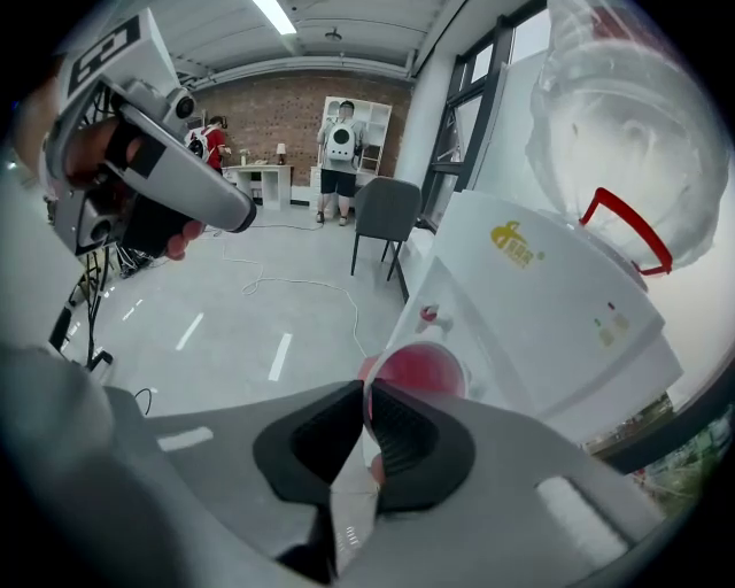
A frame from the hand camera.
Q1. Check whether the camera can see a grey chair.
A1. Yes

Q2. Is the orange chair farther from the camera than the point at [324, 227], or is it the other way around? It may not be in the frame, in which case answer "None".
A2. None

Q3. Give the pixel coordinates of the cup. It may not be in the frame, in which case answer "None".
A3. [419, 370]

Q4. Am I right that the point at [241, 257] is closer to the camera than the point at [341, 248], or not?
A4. Yes

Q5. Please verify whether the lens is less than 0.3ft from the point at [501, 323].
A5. No

